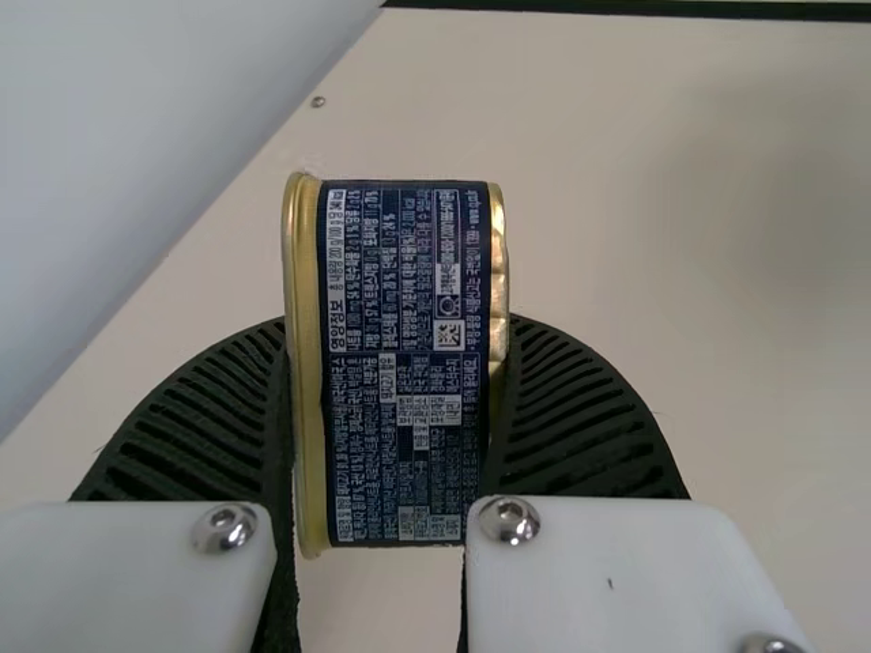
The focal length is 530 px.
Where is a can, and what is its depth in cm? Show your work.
Location: (404, 362)
Edge pixels: (391, 181), (408, 545)
Span in pixels = sqrt((408 - 391)^2 + (545 - 181)^2) = 364 px
True span: about 8.0 cm
Depth = focal length * true span / span in pixels = 530 * 8.0 / 364 = 11.6 cm
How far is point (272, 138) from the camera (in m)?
0.49
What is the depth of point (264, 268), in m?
0.40
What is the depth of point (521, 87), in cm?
44.5
